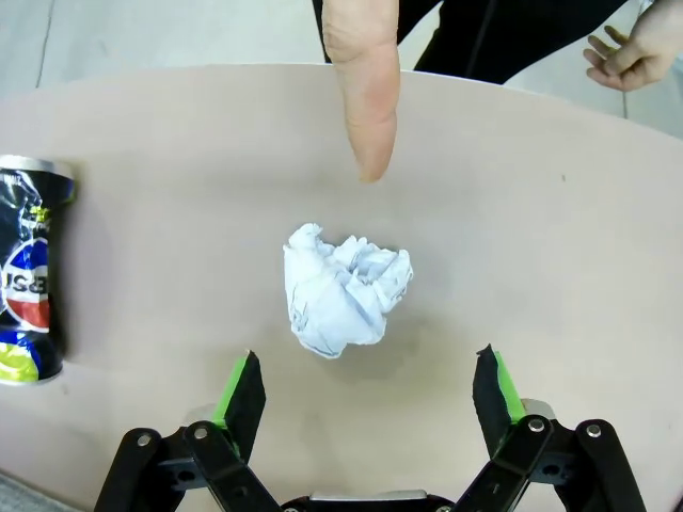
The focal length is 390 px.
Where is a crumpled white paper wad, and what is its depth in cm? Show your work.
Position in the image: (344, 290)
Edges: (318, 354), (355, 237)
Size in pixels = √((355 - 318)² + (354 - 237)²) = 123 px
Physical size ≈ 5.4 cm
Depth = focal length · physical size / size in pixels = 390 · 5.4 / 123 = 17.1 cm
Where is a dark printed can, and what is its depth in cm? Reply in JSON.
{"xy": [27, 268], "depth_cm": 13.9}
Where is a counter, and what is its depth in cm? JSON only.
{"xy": [555, 235], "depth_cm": 18.3}
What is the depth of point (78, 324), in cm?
17.8
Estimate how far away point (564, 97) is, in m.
1.055
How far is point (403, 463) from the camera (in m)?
0.186
